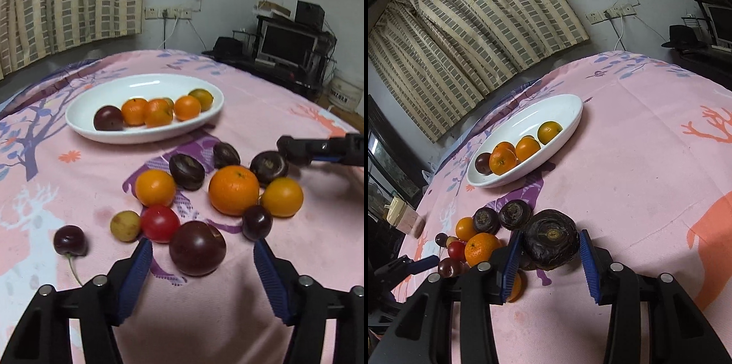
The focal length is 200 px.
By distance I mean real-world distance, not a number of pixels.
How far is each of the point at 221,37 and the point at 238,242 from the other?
54.38 inches

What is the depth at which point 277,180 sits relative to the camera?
6.61 inches

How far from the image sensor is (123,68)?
55.2 centimetres

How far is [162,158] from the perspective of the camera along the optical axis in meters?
0.227

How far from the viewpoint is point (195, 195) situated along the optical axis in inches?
7.58

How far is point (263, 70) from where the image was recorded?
0.948 m

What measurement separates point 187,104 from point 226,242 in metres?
0.186

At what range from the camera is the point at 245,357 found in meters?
0.088

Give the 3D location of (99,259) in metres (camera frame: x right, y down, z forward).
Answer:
(-0.069, 0.062, 0.144)

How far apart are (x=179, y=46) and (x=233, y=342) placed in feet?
4.746

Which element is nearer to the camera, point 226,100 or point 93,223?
point 93,223

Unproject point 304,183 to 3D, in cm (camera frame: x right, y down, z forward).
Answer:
(14.1, 0.0, 20.0)

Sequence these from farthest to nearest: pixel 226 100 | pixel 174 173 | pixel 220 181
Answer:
1. pixel 226 100
2. pixel 174 173
3. pixel 220 181

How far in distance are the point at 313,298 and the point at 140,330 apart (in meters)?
0.110

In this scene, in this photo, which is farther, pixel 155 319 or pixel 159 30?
pixel 159 30

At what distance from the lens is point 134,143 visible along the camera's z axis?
24.7cm

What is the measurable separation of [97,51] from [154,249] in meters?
1.163

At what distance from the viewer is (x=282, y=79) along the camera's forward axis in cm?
88.7

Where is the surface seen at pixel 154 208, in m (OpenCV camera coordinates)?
(-0.021, 0.020, 0.151)

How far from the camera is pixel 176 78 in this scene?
37.5 centimetres

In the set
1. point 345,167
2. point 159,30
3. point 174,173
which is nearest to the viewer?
point 174,173

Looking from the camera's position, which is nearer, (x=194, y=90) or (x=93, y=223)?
(x=93, y=223)

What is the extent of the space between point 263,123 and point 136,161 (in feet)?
0.685
